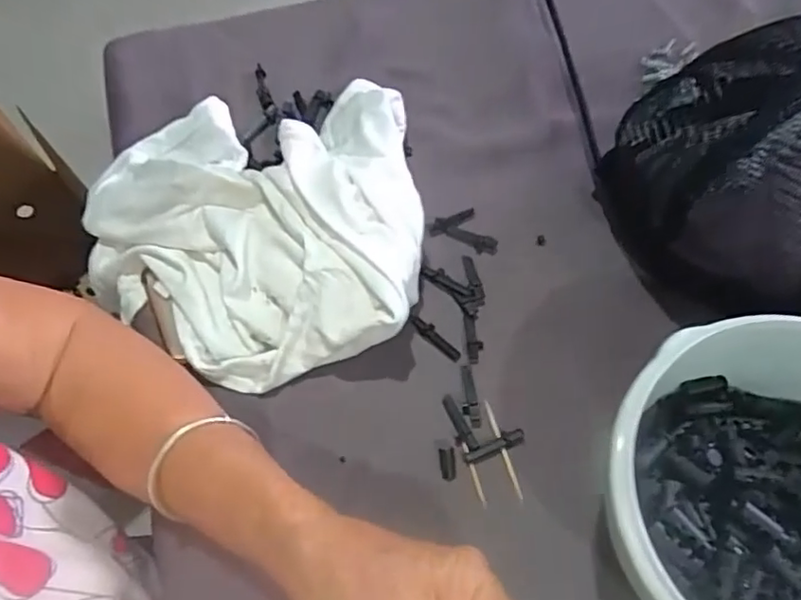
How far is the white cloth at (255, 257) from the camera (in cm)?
37.9
